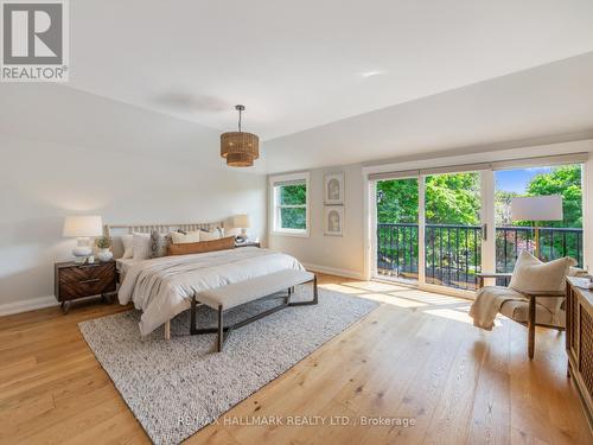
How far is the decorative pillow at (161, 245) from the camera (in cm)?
355.7
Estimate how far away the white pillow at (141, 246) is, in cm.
347.7
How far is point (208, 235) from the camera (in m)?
4.105
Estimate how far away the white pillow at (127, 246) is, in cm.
359.8
